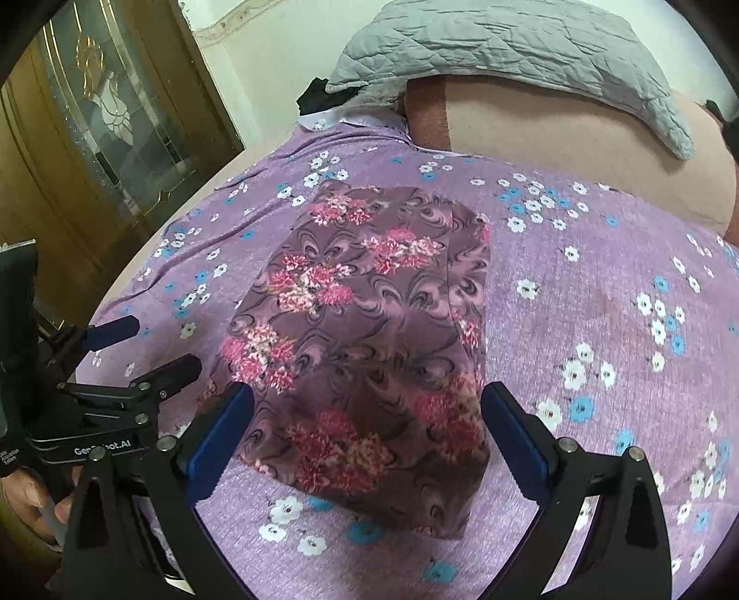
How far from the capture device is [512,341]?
21.2 centimetres

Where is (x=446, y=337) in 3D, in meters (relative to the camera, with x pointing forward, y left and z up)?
(0.175, -0.051, -0.021)

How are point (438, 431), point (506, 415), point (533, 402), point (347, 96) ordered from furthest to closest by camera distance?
point (347, 96), point (533, 402), point (438, 431), point (506, 415)

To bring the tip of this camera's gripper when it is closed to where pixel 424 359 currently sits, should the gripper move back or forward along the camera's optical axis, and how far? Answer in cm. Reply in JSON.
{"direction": "forward", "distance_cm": 4.2}

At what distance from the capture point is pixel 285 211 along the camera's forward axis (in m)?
0.41

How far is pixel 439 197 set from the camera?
0.26m

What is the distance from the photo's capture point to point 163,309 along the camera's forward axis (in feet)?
1.10

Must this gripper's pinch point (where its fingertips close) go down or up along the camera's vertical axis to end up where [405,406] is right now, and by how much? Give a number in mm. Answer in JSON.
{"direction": "down", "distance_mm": 25}

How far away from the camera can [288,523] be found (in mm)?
155

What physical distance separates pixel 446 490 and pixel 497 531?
57 mm

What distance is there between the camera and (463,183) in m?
0.36

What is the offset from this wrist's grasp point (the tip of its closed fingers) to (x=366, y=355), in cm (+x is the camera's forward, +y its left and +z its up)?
(5.4, 0.1, 0.4)

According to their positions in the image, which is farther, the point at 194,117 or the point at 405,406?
the point at 194,117

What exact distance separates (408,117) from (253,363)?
524mm

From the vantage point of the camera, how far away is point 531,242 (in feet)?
0.88

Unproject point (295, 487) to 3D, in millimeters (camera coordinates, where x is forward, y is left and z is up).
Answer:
(152, 45, -117)

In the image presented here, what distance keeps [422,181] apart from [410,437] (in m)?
0.35

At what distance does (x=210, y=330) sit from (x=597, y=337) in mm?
391

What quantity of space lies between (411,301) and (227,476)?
0.21 m

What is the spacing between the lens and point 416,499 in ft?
0.45

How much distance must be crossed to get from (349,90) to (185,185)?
2.321 ft

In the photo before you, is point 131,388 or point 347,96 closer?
point 131,388

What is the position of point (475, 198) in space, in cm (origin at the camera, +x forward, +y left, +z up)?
(33.4, -14.3, 13.9)

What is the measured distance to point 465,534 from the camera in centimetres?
13.2

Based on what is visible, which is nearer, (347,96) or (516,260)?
(516,260)

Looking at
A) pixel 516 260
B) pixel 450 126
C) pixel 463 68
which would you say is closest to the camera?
pixel 516 260

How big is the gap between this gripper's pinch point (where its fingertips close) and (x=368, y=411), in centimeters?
4.6
